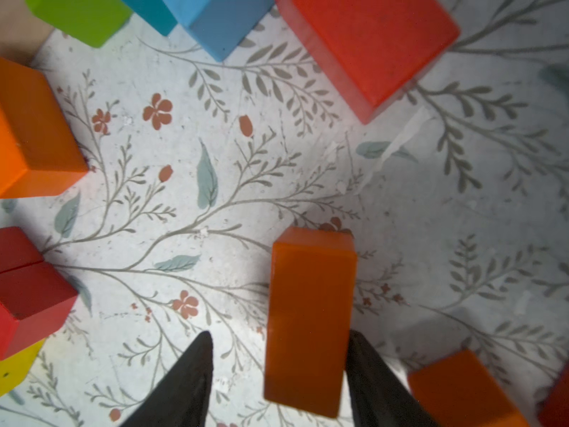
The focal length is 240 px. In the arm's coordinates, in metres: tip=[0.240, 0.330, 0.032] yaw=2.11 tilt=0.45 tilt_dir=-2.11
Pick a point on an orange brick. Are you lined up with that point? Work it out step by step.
Orange brick: pixel (310, 314)
Going straight down, the gripper lands at: (283, 345)
Offset right in the picture ≈ 0.011 m
Offset up in the picture ≈ 0.017 m
Picture right, in the arm's axes = (cos(yaw), sin(yaw)) = (cos(2.11), sin(2.11)) = (-0.513, 0.858)
Picture up, in the arm's axes = (-sin(yaw), cos(yaw)) = (-0.858, -0.513)
Move = offset right × picture right + offset up × picture up = 0.011 × (-0.513, 0.858) + 0.017 × (-0.858, -0.513) = (-0.020, 0.001) m
Target = tip + move = (0.240, 0.330) + (-0.020, 0.001) = (0.220, 0.331) m
Distance to move = √((-0.020)² + 0.001²) = 0.02002 m
Lined up (within 0.02 m)? 0.02002 ≥ 0.02, so no
